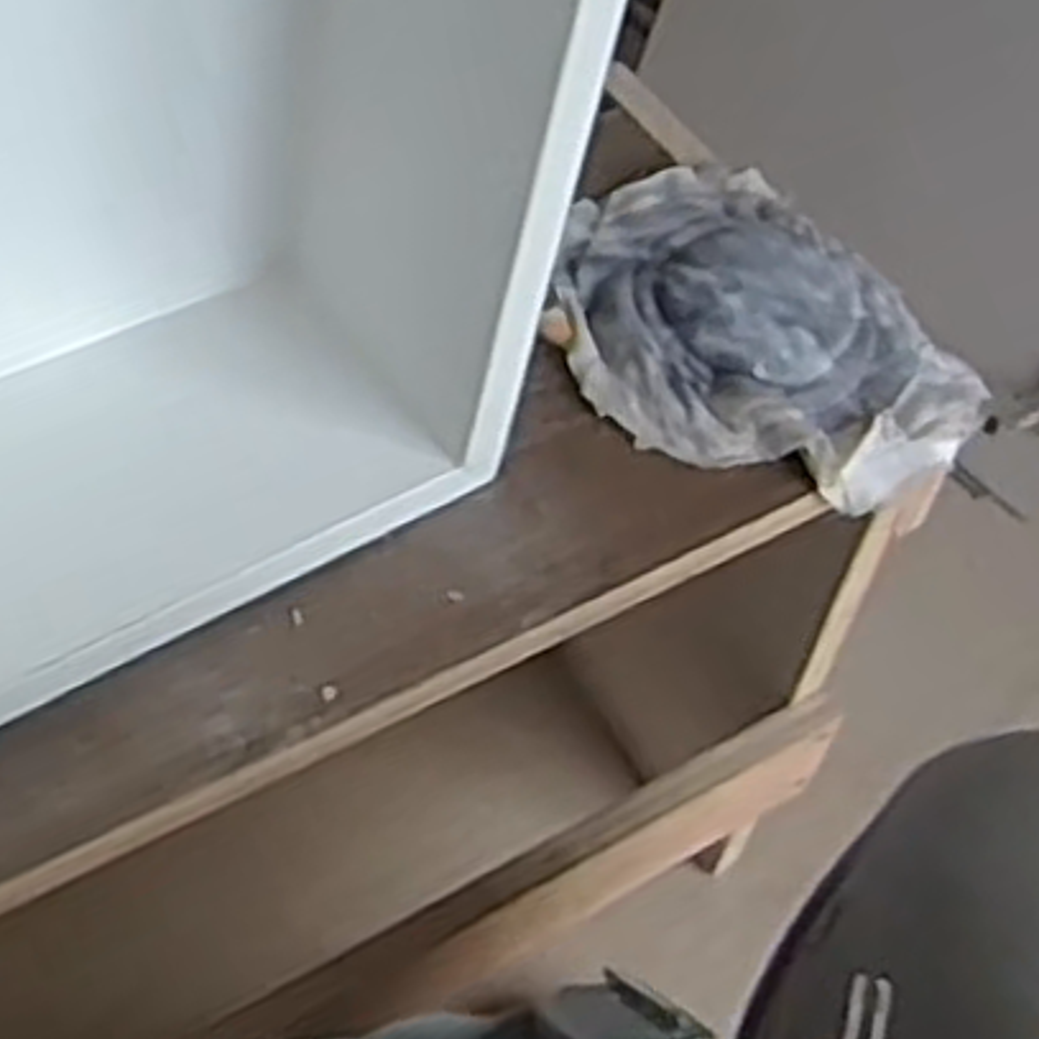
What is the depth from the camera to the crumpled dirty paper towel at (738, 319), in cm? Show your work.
Edges: (577, 201), (930, 488)
True span across the line of sight ≈ 18.8 cm
Apparent span = sqrt((930 - 577)^2 + (488 - 201)^2) = 455 px
Focal length ≈ 1600 px
Distance from the camera = focal length * true span / apparent span = 1600 * 18.8 / 455 = 66.1 cm
